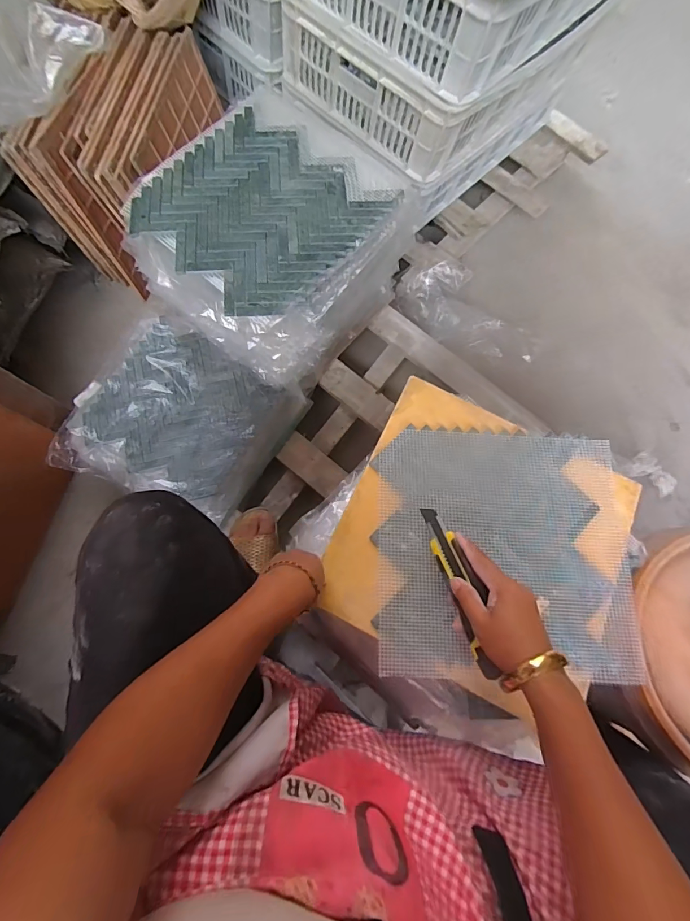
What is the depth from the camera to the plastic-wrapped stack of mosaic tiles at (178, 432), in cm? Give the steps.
Edges: (87, 385), (253, 484)
Actual size parallel to the image plane ≈ 34.5 cm
Size in pixels = √((253 − 87)² + (484 − 385)²) = 193 px
Focal length ≈ 420 px
Depth = focal length × actual size ÷ size in pixels = 420 × 34.5 ÷ 193 = 75.1 cm
